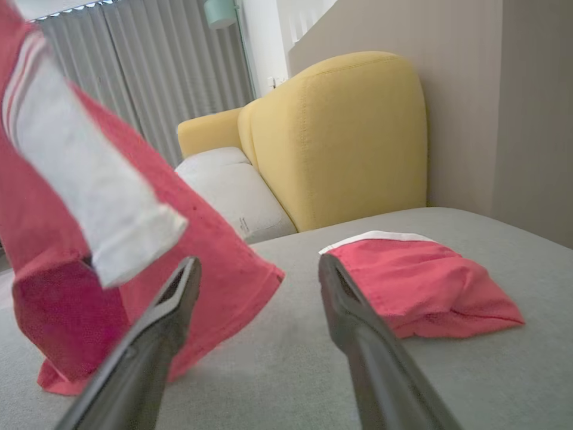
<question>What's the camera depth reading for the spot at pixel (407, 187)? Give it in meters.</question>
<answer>Approx. 0.712 m.</answer>
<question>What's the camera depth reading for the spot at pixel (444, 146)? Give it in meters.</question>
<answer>Approx. 0.672 m.</answer>
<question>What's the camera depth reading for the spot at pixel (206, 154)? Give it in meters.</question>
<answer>Approx. 2.349 m.</answer>
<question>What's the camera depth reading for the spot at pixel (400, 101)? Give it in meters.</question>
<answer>Approx. 0.647 m.</answer>
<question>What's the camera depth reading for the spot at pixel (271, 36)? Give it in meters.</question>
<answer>Approx. 2.016 m.</answer>
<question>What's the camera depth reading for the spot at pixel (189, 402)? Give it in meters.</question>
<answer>Approx. 0.258 m.</answer>
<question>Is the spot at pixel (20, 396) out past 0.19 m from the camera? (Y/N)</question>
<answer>Y.</answer>
